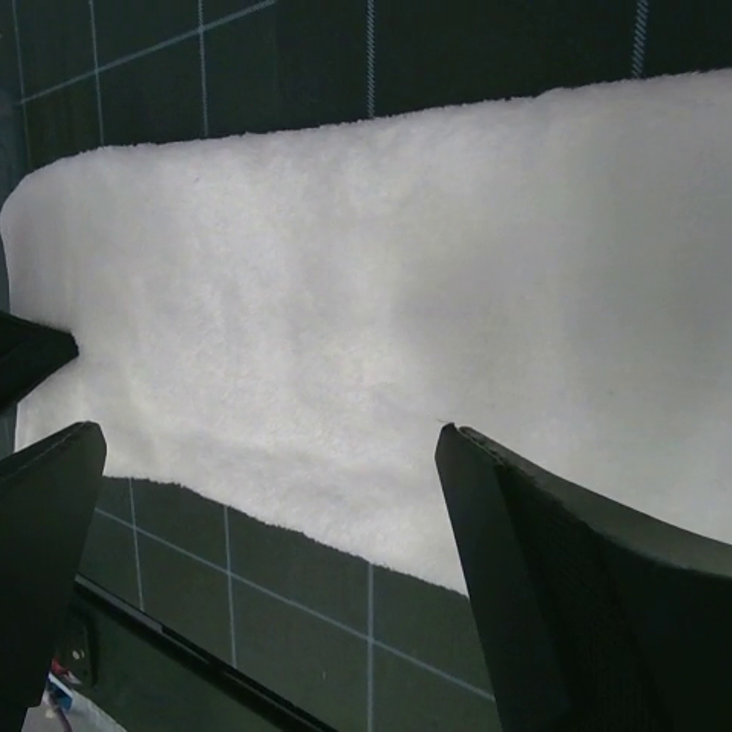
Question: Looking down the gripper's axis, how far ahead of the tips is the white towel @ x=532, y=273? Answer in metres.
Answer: 0.079 m

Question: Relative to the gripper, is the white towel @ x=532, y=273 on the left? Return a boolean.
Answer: false

